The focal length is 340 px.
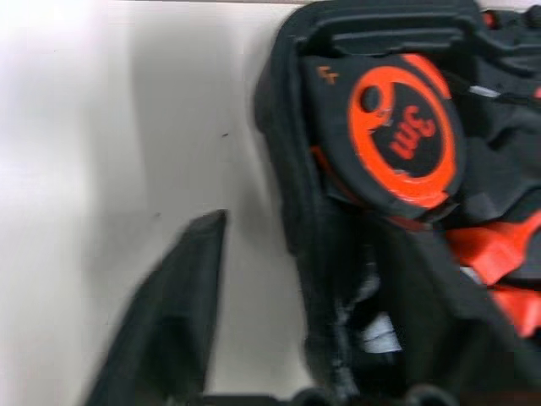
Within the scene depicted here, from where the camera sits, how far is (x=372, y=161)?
0.099 m

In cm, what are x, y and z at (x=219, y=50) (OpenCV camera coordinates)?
(-1.8, -5.7, 12.2)

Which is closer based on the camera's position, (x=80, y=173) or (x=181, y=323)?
(x=181, y=323)

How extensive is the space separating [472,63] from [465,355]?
4.51 inches

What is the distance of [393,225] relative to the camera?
9.0 cm

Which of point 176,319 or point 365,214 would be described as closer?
point 176,319

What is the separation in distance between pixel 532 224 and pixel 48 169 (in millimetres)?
167

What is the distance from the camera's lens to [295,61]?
100 mm

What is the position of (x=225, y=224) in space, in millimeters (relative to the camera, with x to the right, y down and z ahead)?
(-13, 6, 101)

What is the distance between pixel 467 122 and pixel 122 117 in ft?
0.420

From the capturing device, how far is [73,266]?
0.099 meters

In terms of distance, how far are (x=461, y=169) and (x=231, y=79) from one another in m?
0.089

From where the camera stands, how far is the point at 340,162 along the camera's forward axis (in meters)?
0.098

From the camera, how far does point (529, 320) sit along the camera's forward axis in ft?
0.353

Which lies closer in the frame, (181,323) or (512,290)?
(181,323)

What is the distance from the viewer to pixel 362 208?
10.4cm

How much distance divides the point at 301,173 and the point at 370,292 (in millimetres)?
43

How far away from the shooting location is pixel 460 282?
6.8 cm

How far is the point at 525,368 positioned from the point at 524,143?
10.1 centimetres

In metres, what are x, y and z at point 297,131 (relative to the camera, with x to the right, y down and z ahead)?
(0.009, -0.022, 0.101)

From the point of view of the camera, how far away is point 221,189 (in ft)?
0.379
